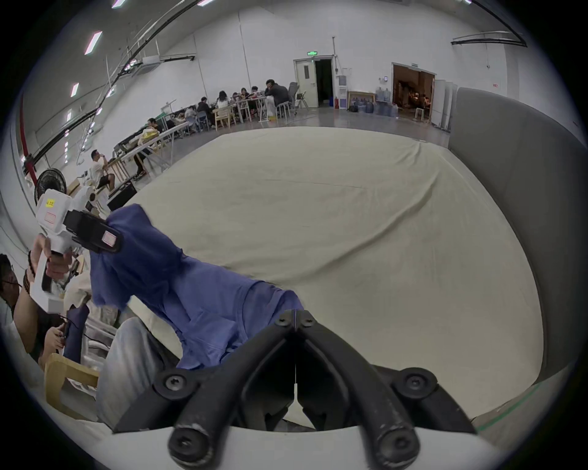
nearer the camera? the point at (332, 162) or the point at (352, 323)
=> point at (352, 323)
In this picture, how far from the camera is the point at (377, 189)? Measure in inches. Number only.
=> 20.0
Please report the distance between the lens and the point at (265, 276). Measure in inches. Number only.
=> 13.6
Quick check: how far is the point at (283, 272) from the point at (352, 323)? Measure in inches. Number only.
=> 6.6
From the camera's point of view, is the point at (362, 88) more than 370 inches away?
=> No
